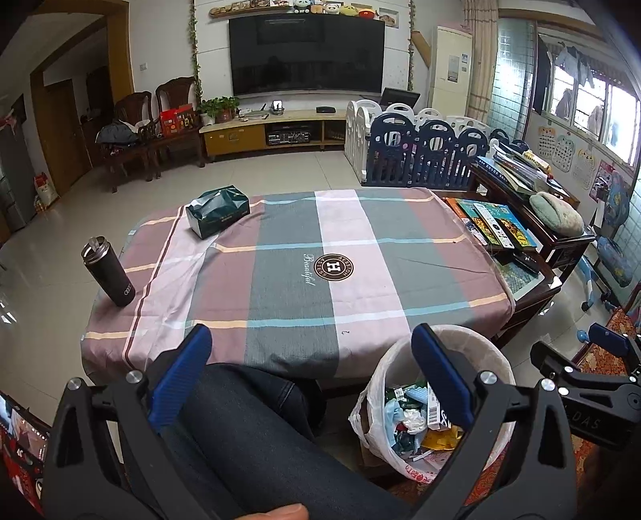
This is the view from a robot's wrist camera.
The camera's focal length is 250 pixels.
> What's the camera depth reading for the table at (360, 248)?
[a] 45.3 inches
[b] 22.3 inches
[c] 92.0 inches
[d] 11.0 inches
[b] 22.3 inches
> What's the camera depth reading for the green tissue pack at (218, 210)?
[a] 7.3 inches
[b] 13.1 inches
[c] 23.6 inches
[c] 23.6 inches
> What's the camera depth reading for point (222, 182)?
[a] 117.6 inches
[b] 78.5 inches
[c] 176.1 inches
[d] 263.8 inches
[b] 78.5 inches
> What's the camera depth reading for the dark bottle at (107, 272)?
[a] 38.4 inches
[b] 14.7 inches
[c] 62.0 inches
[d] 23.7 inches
[b] 14.7 inches
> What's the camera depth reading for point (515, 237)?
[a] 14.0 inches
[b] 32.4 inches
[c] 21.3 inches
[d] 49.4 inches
[c] 21.3 inches
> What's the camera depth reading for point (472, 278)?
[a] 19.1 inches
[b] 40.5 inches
[a] 19.1 inches
